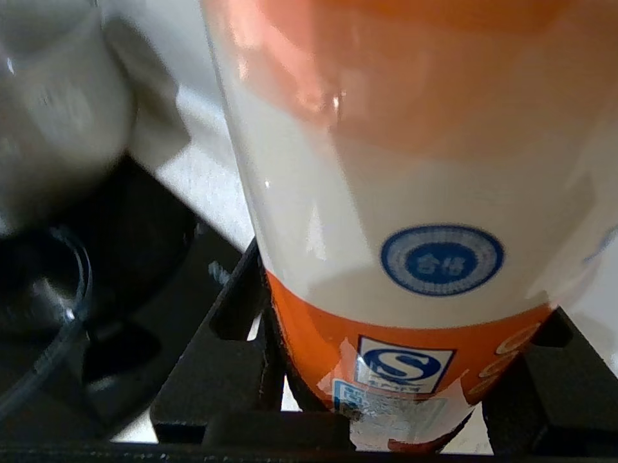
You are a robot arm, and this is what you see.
[INFO] the spot at [184, 128] / the spot at [39, 136] distance (cm): 12.8
[INFO] farther from lens, the spot at [187, 300] or the spot at [96, 47]: spot at [96, 47]
[INFO] depth at the spot at [39, 136] (cm): 31.6
[INFO] the spot at [212, 239]-the spot at [184, 128] closer to camera: spot at [212, 239]
[INFO] estimated 3D distance, the spot at [96, 47] to the spot at [187, 300] (cm): 21.7
